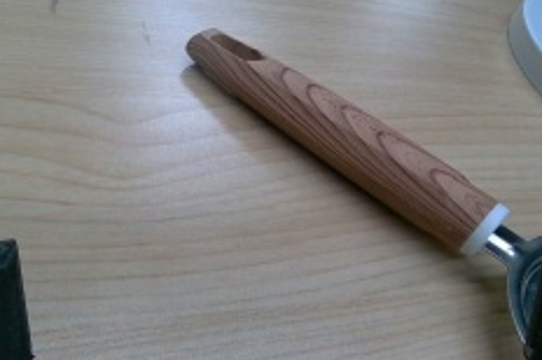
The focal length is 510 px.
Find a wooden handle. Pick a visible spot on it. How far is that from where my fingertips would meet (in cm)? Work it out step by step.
Where the fingertips would meet: pixel (270, 279), depth ≈ 11.2 cm
Wooden handle: pixel (360, 146), depth ≈ 15.6 cm
Forward = object depth - fingertip depth = 15.6 - 11.2 = 4.4 cm
Right of the fingertips ≈ 3.2 cm
Down from the fingertips ≈ -3.8 cm
Total distance = sqrt(forward^2 + right^2 + down^2) = sqrt(4.4^2 + 3.2^2 + (-3.8)^2) = 6.6 cm
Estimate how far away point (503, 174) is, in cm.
18.9
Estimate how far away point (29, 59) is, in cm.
17.5
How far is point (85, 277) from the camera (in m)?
0.127
